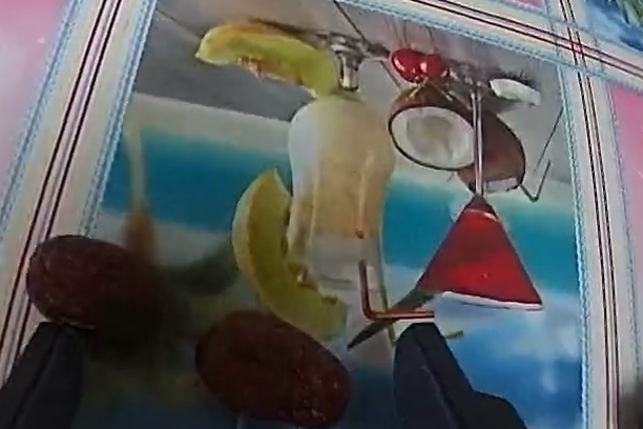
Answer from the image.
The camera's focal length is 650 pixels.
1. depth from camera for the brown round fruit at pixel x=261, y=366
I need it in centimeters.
That's 11.6cm.
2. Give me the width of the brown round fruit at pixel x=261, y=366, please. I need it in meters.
My estimate is 0.019m.
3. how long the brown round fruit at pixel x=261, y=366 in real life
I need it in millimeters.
I'd put the brown round fruit at pixel x=261, y=366 at 31mm.
